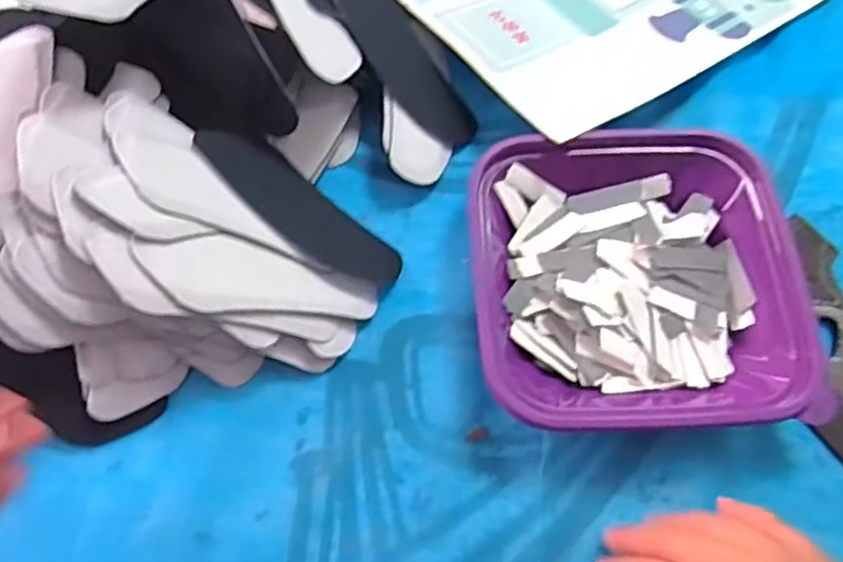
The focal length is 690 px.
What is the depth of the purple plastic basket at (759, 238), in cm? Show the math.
Opposite edges: (472, 290), (809, 290)
Physical size ≈ 19.8 cm
Size in pixels = 809 - 472 = 337 px
Distance from the camera = focal length × physical size / size in pixels = 690 × 19.8 / 337 = 40.5 cm
